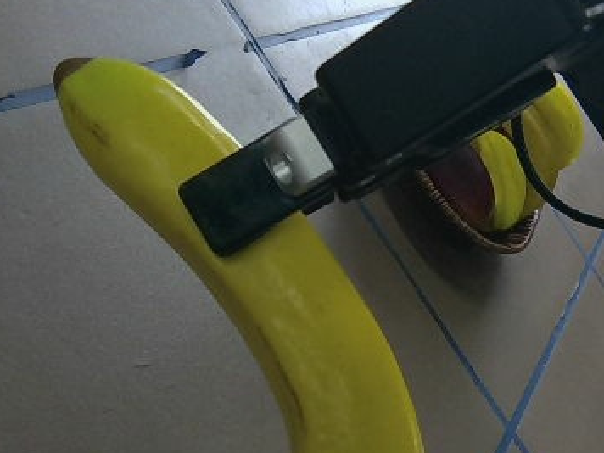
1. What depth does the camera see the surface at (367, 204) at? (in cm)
67 centimeters
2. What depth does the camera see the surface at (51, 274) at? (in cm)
42 centimeters
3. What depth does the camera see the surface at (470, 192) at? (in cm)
70 centimeters
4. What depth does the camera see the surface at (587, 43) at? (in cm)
21 centimeters
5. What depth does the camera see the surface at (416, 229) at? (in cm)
71 centimeters
